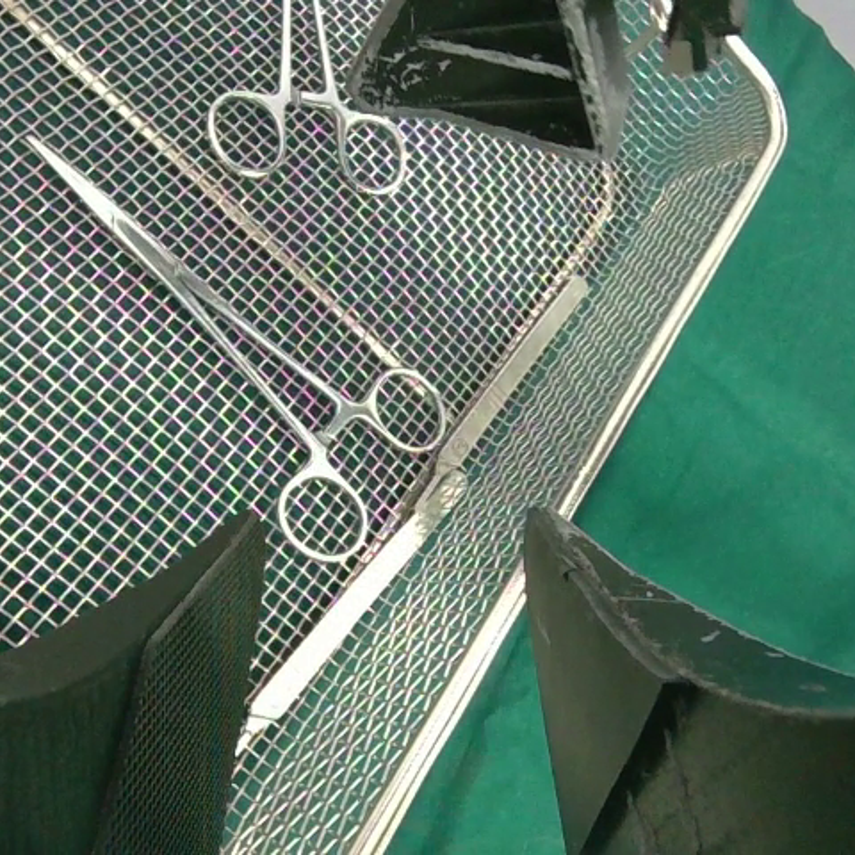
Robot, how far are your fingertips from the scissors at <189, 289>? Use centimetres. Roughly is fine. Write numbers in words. Thirteen centimetres
